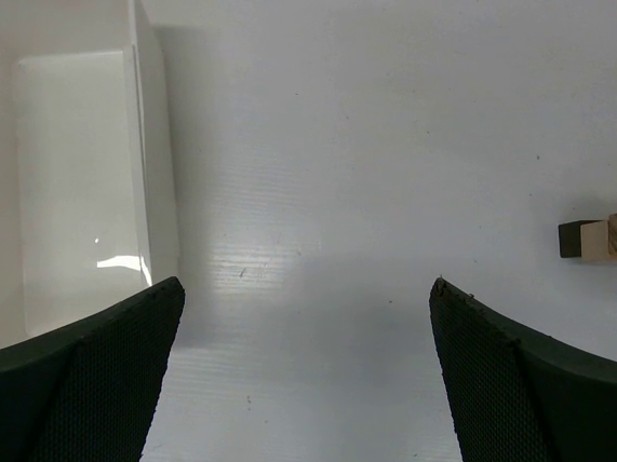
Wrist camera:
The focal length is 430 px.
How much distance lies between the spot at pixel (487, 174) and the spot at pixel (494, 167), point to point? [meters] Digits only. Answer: 0.009
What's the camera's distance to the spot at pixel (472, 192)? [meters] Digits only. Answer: 0.368
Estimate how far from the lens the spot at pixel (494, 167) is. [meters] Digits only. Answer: 0.371
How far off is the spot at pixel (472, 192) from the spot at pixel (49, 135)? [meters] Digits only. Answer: 0.365
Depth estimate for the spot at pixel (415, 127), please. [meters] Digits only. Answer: 0.374
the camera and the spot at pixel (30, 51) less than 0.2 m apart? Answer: Nope
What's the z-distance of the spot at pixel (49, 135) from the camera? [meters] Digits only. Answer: 0.361
